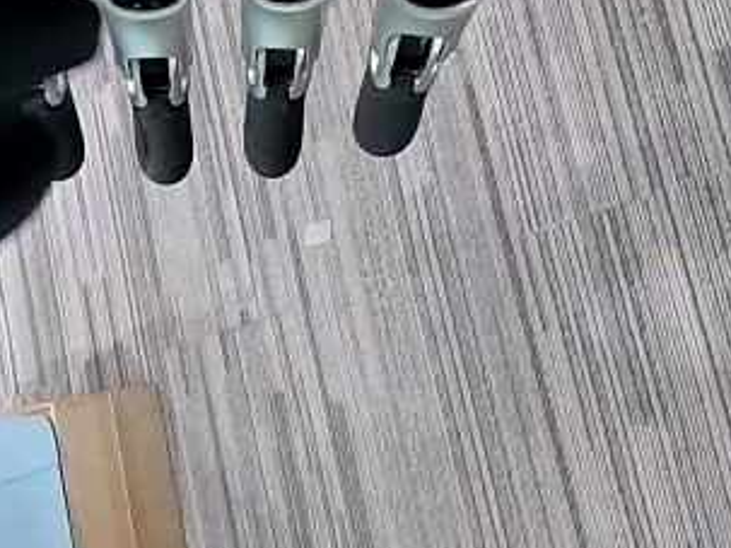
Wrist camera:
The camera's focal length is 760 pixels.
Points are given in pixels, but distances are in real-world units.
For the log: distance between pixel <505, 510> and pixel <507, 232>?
Roughly 9.8 inches
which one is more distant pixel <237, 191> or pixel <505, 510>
Pixel <237, 191>
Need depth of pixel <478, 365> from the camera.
Roughly 28.0 inches
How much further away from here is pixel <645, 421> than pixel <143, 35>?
Roughly 19.5 inches
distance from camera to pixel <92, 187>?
Roughly 41.2 inches
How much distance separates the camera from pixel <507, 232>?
Roughly 26.8 inches
